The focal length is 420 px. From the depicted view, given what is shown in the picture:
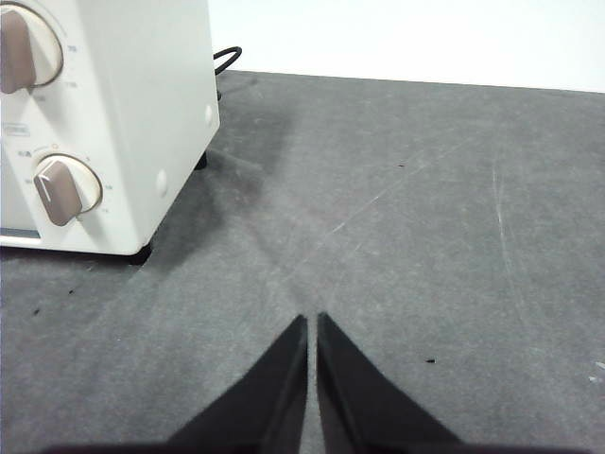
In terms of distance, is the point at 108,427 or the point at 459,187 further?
the point at 459,187

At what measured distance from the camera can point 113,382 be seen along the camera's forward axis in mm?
229

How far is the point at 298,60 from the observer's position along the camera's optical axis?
66.0cm

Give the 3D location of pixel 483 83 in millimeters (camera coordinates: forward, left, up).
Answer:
(650, -263, 216)

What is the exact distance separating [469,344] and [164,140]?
0.236 meters

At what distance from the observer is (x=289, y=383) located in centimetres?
8.3

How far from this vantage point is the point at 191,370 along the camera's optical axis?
0.778 ft

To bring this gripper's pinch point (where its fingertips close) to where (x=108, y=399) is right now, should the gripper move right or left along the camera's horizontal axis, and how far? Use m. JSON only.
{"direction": "left", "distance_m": 0.105}

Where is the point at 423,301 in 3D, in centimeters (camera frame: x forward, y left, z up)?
(28.6, -7.6, -5.1)

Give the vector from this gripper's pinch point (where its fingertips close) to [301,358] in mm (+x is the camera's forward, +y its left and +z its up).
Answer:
(-28, 3, 0)

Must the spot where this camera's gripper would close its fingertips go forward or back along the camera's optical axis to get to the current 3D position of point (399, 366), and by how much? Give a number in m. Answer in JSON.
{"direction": "forward", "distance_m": 0.121}

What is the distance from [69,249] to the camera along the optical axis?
27.2 cm

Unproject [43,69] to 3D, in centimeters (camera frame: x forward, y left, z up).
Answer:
(20.3, 12.7, 7.4)

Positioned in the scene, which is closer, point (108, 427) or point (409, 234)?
point (108, 427)

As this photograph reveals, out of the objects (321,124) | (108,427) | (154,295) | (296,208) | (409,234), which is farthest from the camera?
(321,124)

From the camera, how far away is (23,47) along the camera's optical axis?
0.191 metres

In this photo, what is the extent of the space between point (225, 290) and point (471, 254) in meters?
0.186

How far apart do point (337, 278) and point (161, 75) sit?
0.179 meters

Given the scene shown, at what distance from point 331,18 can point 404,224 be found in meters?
0.400

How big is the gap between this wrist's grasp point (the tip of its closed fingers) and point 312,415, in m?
0.116

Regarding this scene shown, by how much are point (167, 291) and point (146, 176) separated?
77 millimetres

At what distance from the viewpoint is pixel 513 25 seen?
1.958 feet

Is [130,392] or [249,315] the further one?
[249,315]

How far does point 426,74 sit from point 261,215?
427mm

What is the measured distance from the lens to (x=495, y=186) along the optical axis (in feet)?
1.355

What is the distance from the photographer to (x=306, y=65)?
0.664 m

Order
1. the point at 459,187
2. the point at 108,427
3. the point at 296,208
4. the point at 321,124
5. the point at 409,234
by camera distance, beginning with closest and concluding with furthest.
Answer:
the point at 108,427 < the point at 409,234 < the point at 296,208 < the point at 459,187 < the point at 321,124
